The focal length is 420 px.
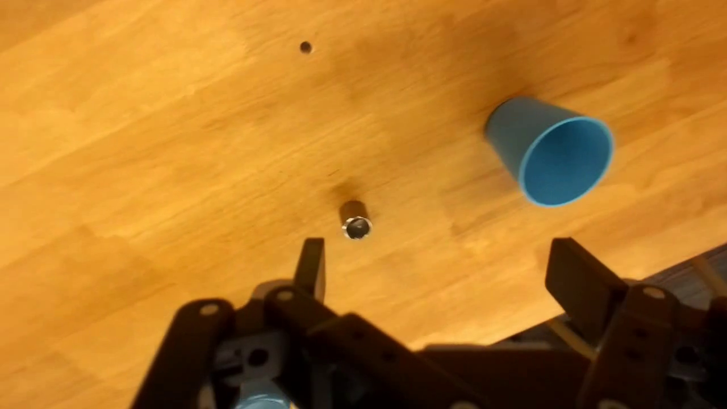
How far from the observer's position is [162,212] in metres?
0.371

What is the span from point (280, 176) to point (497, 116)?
19.8cm

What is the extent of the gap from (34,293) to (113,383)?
14.7 cm

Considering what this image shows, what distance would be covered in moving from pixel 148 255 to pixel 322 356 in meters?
0.360

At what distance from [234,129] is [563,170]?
10.56 inches

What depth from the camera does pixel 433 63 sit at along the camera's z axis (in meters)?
0.341

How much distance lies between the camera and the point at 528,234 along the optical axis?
460mm

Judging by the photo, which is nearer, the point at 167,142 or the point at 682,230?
the point at 167,142

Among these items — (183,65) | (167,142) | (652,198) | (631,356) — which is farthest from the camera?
(652,198)

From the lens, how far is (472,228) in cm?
44.0

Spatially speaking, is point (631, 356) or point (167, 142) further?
point (167, 142)

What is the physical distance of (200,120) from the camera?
1.094ft

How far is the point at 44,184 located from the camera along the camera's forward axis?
0.340 m

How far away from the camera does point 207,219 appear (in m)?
0.382

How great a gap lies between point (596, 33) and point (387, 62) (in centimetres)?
18.0

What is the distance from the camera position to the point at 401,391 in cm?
7.3

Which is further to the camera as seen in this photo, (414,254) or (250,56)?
(414,254)

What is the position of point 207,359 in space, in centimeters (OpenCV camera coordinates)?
(-3.3, 3.2, 8.8)

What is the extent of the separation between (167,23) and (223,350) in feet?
0.900

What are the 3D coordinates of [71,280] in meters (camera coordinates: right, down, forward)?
(-0.276, 0.071, 0.394)

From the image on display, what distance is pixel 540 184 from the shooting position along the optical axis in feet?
1.084

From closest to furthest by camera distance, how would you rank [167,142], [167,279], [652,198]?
[167,142], [167,279], [652,198]

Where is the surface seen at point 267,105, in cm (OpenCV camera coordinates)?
(-7.8, -8.1, 33.6)
